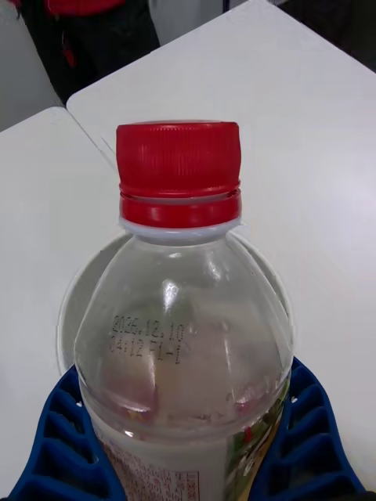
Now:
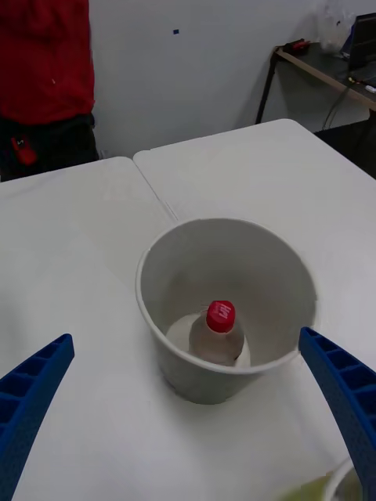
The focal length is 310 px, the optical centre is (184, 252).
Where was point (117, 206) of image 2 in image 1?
[59, 180]
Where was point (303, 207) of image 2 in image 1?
[283, 133]
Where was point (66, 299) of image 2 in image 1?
[23, 314]
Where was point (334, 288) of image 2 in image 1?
[324, 238]
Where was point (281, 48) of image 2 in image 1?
out of view
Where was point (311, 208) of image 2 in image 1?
[292, 133]
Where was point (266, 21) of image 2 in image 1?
out of view
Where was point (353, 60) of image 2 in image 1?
out of view
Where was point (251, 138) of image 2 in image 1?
[211, 43]
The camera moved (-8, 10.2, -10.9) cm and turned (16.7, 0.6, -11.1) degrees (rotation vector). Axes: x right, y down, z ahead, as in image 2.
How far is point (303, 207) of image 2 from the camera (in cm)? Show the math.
Same point in image 1: (283, 133)
Lens distortion: small
Without the rotation = (283, 133) rotated by (-16.7, -0.6, 11.1) degrees = (285, 248)
Parallax in y = 248 - 207 = 41 px
Pixels from centre = 248 - 252 = -4 px
Depth = (focal length * move down - pixels from centre * move ahead) / parallax = (310 * 10.2 - (-4) * (-10.9)) / 41 = (3162 - 43.6) / 41 = 3118.4 / 41 = 76.1 cm
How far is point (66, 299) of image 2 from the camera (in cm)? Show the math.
Same point in image 1: (23, 314)
Lens distortion: small
Without the rotation = (23, 314) rotated by (-16.7, -0.6, 11.1) degrees = (-16, 379)
Parallax in x = -16 - 66 = -82 px
Pixels from centre = -16 - 184 = -200 px
Depth = (focal length * move right - pixels from centre * move ahead) / parallax = (310 * (-8) - (-200) * (-10.9)) / (-82) = (-2480 - 2180) / (-82) = -4660 / (-82) = 56.8 cm
